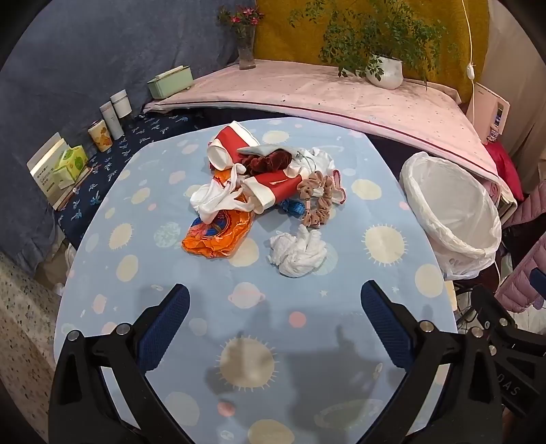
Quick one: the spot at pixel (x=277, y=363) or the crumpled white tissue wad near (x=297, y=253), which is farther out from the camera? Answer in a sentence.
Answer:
Comparing the spot at pixel (x=277, y=363) and the crumpled white tissue wad near (x=297, y=253), the more distant object is the crumpled white tissue wad near (x=297, y=253).
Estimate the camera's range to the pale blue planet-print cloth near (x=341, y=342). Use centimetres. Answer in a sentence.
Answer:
Along the camera's viewing axis, the pale blue planet-print cloth near (x=341, y=342) is 19.3 cm out.
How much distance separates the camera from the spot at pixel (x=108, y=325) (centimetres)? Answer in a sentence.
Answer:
The camera sees the spot at pixel (x=108, y=325) at a depth of 21.2 cm.
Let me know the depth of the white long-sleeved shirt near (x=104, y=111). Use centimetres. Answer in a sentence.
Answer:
I don't see any white long-sleeved shirt in this image.
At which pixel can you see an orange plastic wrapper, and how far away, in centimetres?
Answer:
(x=218, y=236), 28.1 cm
